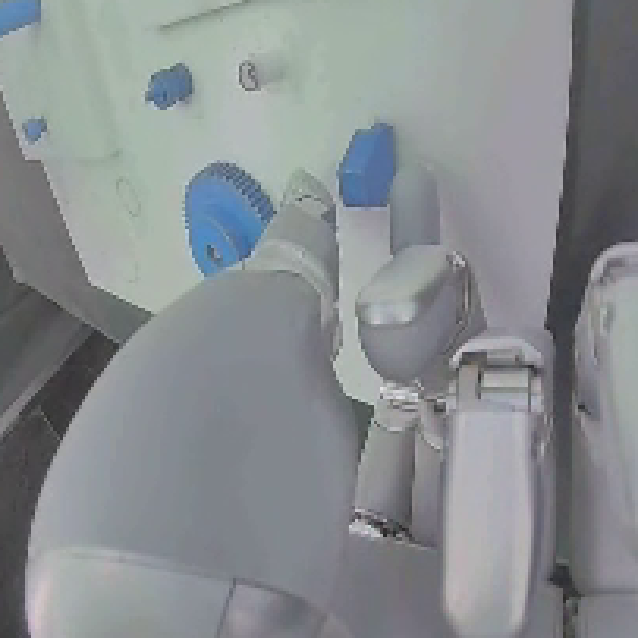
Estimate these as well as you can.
Query: For point column 507, row 17 and point column 64, row 51, which is farther from the camera?
Result: Point column 64, row 51
Query: please estimate depth for point column 407, row 161
Result: 14.0 cm
Query: i need the depth for point column 513, row 14
Result: 9.6 cm
Query: Give me the range from the camera to point column 108, row 143.
Result: 22.2 cm
Query: What's the distance to point column 146, row 221 from the camera position?
Result: 25.8 cm
Query: How far apart, point to point, are point column 513, row 14 and point column 507, row 17?
Result: 0.2 cm
